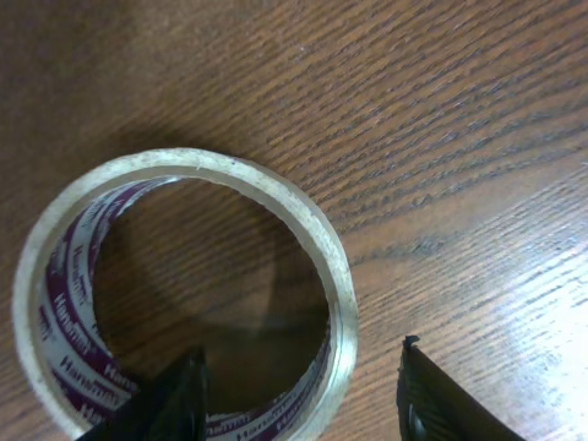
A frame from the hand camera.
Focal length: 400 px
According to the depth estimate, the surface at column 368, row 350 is 0.125 metres from the camera.
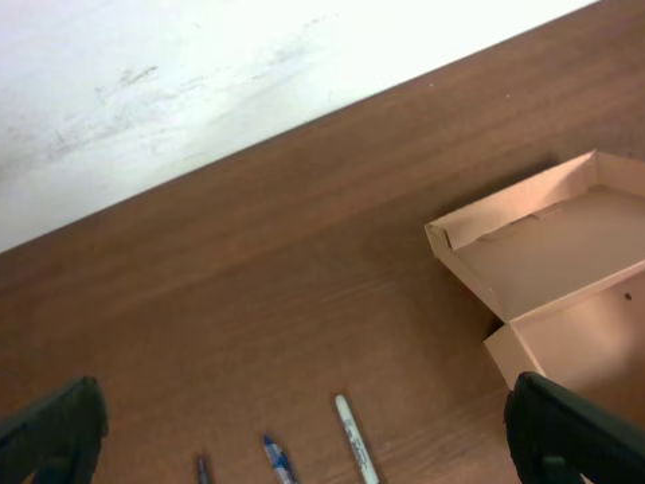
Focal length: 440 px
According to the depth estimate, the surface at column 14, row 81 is 0.379 metres from the camera.
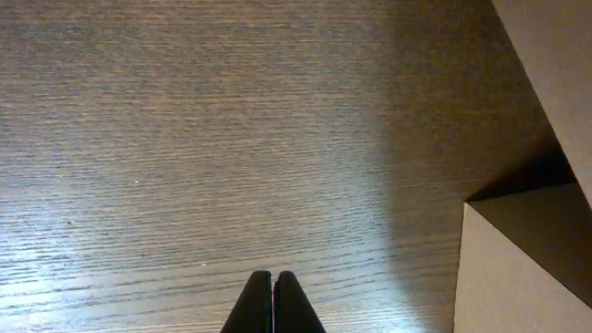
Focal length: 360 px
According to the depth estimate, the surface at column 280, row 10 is 0.135 metres from the camera.
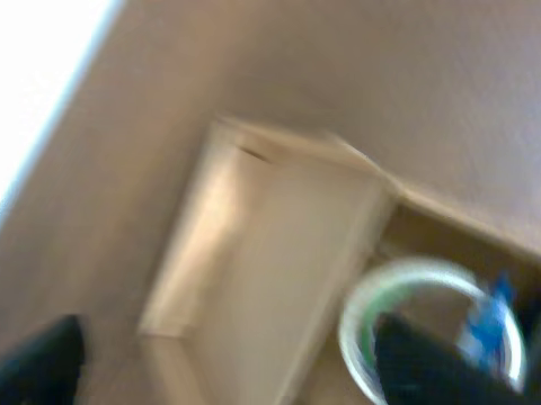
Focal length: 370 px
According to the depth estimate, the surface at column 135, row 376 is 0.349 metres from the camera.
